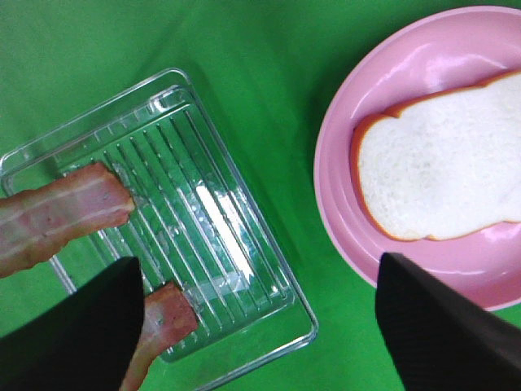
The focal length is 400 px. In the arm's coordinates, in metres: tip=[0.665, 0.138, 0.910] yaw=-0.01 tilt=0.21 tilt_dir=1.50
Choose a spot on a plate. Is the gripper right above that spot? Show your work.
Plate: pixel (460, 46)
Where the gripper would land: (251, 181)
Error right in the picture: about 0.141 m
Error up in the picture: about 0.097 m
Picture right, in the arm's axes = (cos(yaw), sin(yaw)) = (cos(-0.01), sin(-0.01)) = (1.000, -0.010)
Picture up, in the arm's axes = (-sin(yaw), cos(yaw)) = (0.010, 1.000)
Move = error right * picture right + error up * picture up = 0.141 * (1.000, -0.010) + 0.097 * (0.010, 1.000) = (0.142, 0.096) m
New position = tip + move = (0.665, 0.138) + (0.142, 0.096) = (0.807, 0.234) m
Distance to move = sqrt(0.142^2 + 0.096^2) = 0.171 m
Lined up (within 0.02 m)? 0.171 >= 0.02, so no
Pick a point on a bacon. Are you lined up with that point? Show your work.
Bacon: pixel (87, 201)
Where the gripper would land: (251, 181)
Error right in the picture: about -0.120 m
Error up in the picture: about -0.016 m
Picture right, in the arm's axes = (cos(yaw), sin(yaw)) = (cos(-0.01), sin(-0.01)) = (1.000, -0.010)
Picture up, in the arm's axes = (-sin(yaw), cos(yaw)) = (0.010, 1.000)
Move = error right * picture right + error up * picture up = -0.120 * (1.000, -0.010) + (-0.016) * (0.010, 1.000) = (-0.120, -0.015) m
New position = tip + move = (0.665, 0.138) + (-0.120, -0.015) = (0.545, 0.123) m
Distance to move = sqrt((-0.120)^2 + (-0.015)^2) = 0.121 m
Lined up (within 0.02 m)? 0.121 >= 0.02, so no
